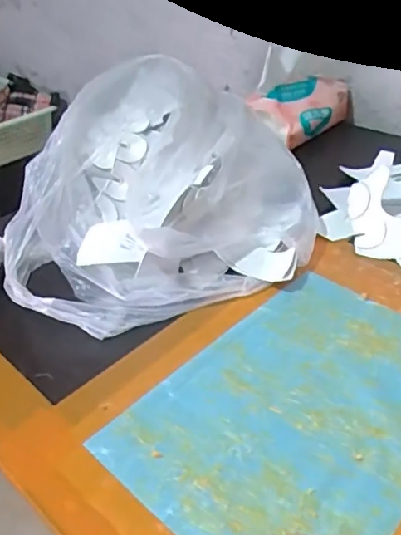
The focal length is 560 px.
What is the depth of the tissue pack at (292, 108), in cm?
71.1
